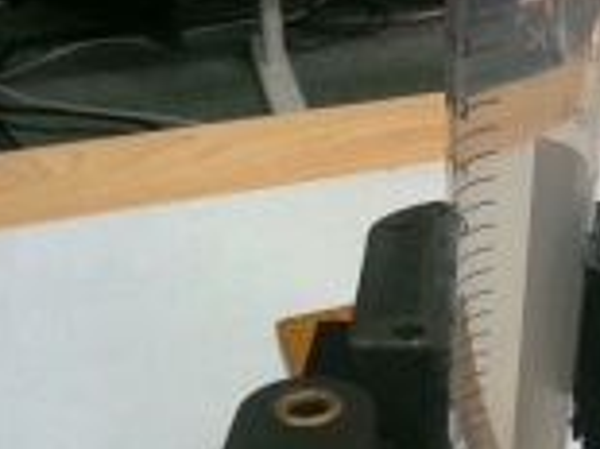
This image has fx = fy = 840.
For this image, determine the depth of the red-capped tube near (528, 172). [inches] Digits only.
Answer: 3.0
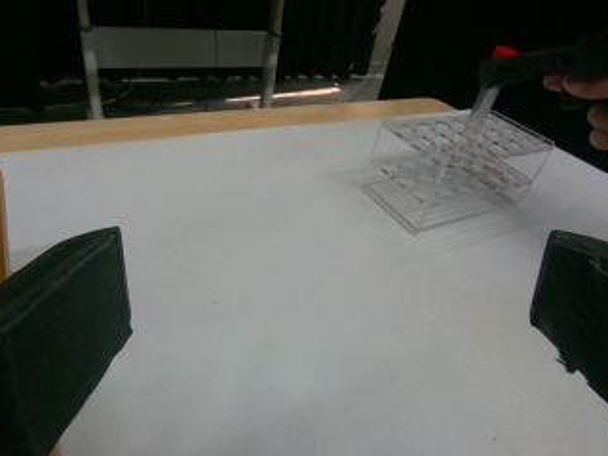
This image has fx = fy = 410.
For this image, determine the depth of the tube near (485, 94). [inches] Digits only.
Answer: 15.6
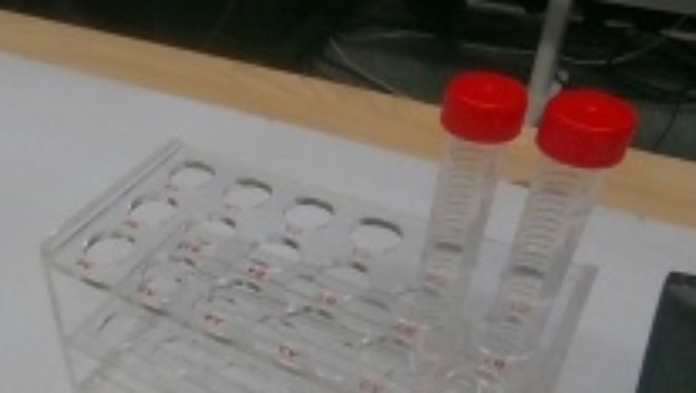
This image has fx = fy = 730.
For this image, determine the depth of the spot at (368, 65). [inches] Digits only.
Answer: 76.8
